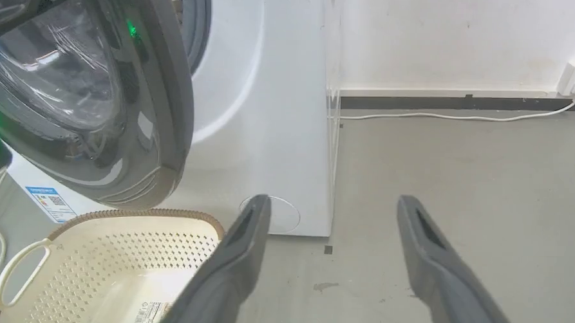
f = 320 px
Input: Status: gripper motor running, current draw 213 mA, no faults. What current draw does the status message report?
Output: 213 mA
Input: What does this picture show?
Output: A two-fingered gripper is over a grey floor, beside a front-loading washing machine with its door open and a cream laundry basket below it.
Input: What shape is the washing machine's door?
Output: The door is round.
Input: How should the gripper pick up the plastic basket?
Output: Grip it firmly by its rim or handle and lift it slowly, keeping clear of the open door above it.
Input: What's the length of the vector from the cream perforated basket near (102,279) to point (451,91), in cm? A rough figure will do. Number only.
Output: 97
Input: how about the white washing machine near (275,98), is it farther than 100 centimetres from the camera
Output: No
